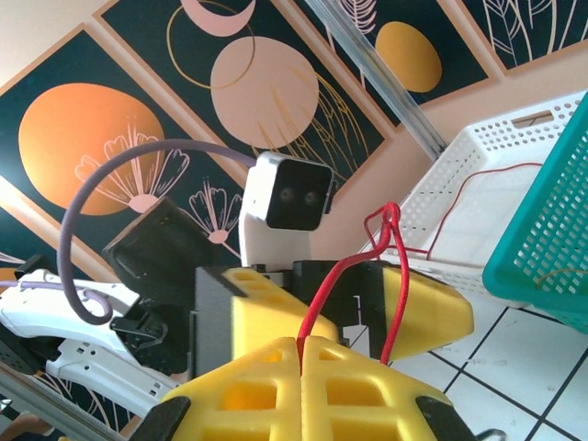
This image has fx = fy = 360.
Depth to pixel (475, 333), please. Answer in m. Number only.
0.447
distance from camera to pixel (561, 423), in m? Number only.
0.318
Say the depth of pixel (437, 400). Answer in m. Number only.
0.062
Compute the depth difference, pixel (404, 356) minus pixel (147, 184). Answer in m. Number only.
-0.545
